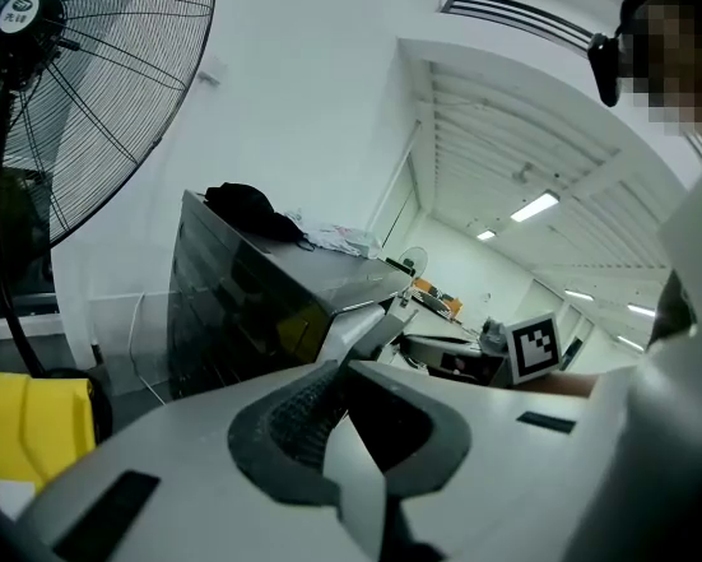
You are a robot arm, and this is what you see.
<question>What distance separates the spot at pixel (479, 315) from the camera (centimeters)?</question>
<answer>524.3 centimeters.</answer>
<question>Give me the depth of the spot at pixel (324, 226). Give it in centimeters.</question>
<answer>57.6 centimeters.</answer>
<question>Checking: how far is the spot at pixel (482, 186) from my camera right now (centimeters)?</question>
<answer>283.1 centimeters.</answer>
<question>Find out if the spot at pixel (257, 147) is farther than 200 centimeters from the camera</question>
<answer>No.</answer>
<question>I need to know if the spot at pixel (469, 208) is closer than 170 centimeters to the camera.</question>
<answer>No.</answer>
